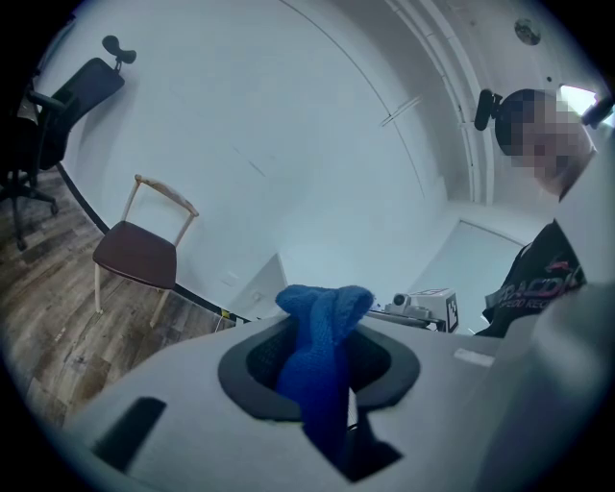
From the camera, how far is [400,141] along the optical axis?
1.006m

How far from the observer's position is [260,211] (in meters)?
0.884

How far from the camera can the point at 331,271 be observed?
124.4 centimetres

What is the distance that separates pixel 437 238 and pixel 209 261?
7.636 ft

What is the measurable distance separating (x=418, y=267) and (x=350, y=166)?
1430 mm

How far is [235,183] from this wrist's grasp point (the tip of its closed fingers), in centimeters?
90.3

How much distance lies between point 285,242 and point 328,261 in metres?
0.401

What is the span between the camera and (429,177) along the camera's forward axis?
1.266m

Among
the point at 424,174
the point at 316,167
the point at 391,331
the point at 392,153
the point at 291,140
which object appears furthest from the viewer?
the point at 424,174

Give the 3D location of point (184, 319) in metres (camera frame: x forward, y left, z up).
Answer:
(0.754, 0.886, -0.528)

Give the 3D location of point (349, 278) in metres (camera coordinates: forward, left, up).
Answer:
(1.346, -0.370, -0.326)

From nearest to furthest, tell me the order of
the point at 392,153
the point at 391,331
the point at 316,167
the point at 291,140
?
1. the point at 391,331
2. the point at 291,140
3. the point at 316,167
4. the point at 392,153

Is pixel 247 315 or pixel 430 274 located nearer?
pixel 247 315

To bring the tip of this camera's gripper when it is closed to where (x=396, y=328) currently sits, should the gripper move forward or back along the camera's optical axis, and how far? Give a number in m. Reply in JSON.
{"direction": "back", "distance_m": 0.040}

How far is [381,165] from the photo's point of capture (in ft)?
3.394

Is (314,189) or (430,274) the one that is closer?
(314,189)

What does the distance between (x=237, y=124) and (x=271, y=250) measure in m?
0.831

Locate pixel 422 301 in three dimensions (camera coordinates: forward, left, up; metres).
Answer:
(0.170, -0.160, -0.082)

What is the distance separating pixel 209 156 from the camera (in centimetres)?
65.7

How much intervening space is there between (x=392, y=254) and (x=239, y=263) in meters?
1.463

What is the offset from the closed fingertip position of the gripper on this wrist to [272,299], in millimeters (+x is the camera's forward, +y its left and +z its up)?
(1050, 331, -413)

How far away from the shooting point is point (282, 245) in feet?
3.339

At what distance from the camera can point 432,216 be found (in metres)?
1.518

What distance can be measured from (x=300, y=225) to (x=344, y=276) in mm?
661

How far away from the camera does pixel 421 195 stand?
1.310 metres

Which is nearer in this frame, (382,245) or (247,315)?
(247,315)

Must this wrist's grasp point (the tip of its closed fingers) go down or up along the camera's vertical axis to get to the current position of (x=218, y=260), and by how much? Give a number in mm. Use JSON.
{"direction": "down", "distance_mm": 61}
